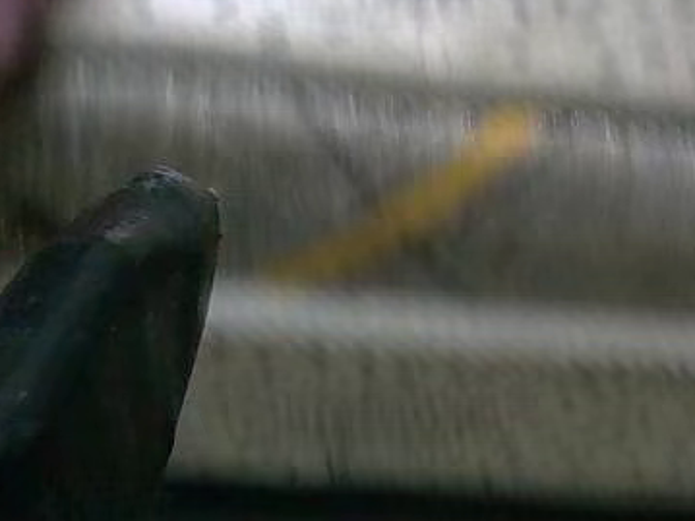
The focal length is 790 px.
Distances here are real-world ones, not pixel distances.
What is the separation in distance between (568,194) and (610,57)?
0.044 m

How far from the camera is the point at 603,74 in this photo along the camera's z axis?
21.7cm

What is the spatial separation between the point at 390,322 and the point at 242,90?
0.083 meters

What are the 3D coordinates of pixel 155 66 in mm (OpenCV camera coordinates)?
(-50, -50, 205)

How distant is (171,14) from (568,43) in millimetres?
113

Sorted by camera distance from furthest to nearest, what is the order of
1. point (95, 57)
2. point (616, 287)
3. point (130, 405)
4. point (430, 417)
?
point (430, 417) → point (616, 287) → point (95, 57) → point (130, 405)

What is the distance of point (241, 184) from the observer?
8.48 inches

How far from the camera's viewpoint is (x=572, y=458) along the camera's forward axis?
1.074 ft

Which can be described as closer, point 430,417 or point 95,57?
point 95,57

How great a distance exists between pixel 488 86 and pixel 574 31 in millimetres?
40

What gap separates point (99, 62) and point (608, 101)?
13.6cm

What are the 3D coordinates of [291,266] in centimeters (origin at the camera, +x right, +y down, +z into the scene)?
(-1.6, 0.1, 22.9)

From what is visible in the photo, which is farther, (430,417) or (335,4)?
(430,417)

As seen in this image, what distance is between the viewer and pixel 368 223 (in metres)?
0.219

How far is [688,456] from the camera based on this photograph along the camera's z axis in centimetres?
32.1

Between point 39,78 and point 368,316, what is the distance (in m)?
0.112

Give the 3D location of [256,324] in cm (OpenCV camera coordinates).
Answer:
(-2.7, 1.9, 24.4)

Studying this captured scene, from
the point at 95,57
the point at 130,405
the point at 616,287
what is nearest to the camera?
the point at 130,405

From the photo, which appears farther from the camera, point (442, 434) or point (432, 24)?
point (442, 434)

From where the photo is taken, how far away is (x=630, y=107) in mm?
211

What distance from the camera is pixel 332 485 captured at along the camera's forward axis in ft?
1.173

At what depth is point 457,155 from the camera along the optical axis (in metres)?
0.210

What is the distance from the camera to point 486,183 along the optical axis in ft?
0.698
